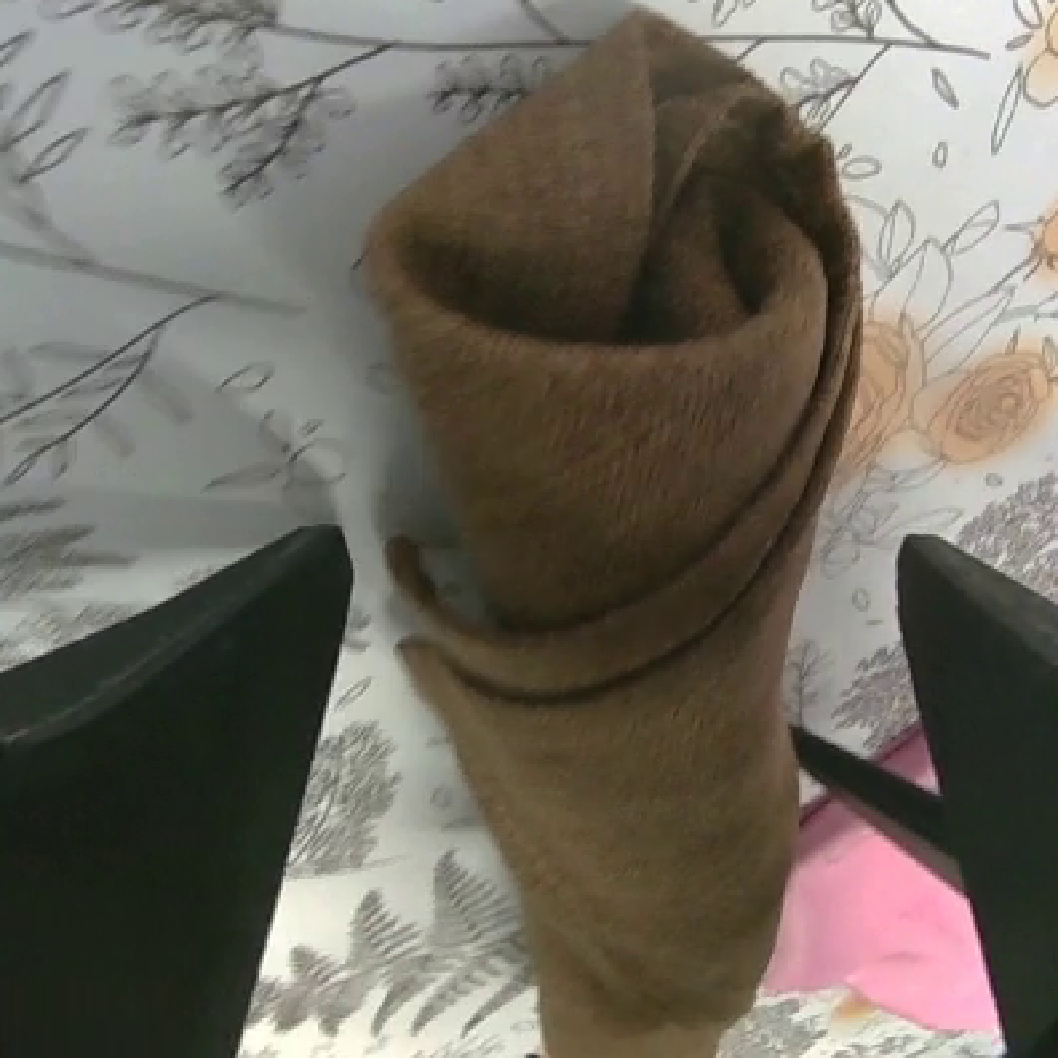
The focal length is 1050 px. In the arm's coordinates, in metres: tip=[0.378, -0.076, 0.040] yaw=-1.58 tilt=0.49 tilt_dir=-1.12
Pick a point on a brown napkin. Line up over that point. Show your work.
Brown napkin: pixel (615, 284)
Where the gripper would land: (618, 556)
Offset right in the image: about -0.002 m
Offset up in the image: about 0.048 m
Image right, in the arm's axes = (cos(yaw), sin(yaw)) = (cos(-1.58), sin(-1.58)) = (-0.009, -1.000)
Image up, in the arm's axes = (-sin(yaw), cos(yaw)) = (1.000, -0.009)
Move = offset right * image right + offset up * image up = -0.002 * (-0.009, -1.000) + 0.048 * (1.000, -0.009) = (0.048, 0.002) m
Goal = tip + move = (0.378, -0.076) + (0.048, 0.002) = (0.426, -0.074) m
Distance to move = sqrt(0.048^2 + 0.002^2) = 0.048 m
Lined up before the move (within 0.02 m)? 0.048 >= 0.02, so no
